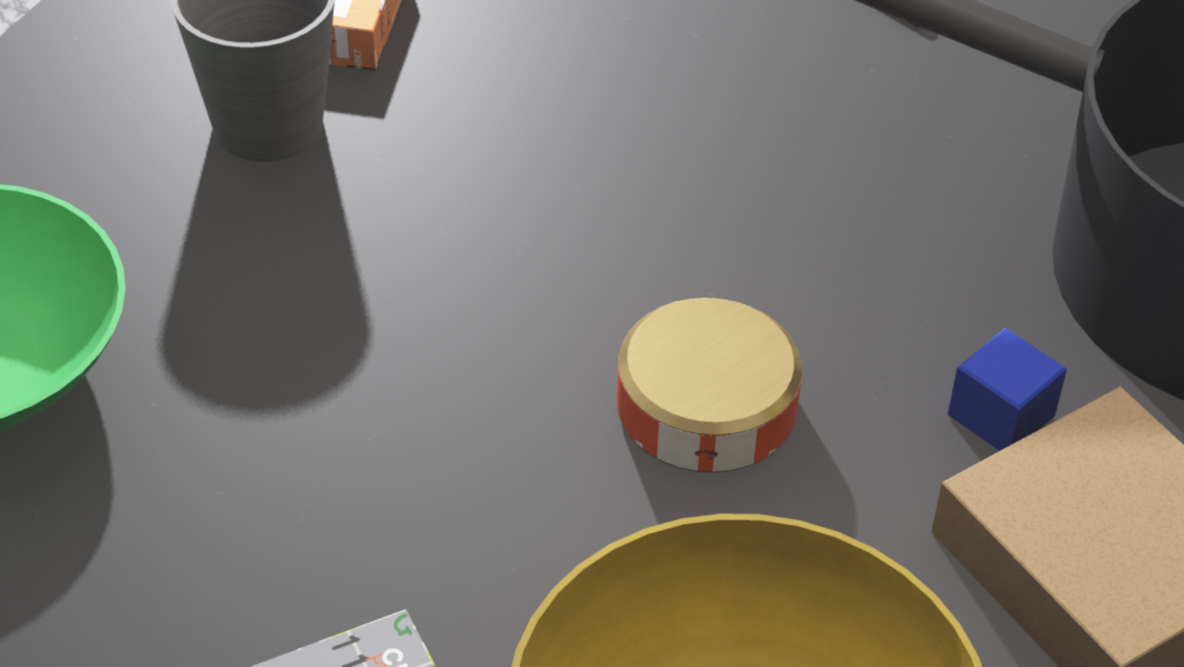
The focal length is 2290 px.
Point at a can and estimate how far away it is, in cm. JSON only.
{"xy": [708, 384], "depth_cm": 104.5}
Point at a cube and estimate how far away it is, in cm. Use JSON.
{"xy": [1006, 390], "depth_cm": 104.5}
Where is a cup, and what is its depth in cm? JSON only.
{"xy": [260, 79], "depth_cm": 113.9}
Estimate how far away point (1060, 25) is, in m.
1.280
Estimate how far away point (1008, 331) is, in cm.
107.0
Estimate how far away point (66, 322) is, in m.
1.099
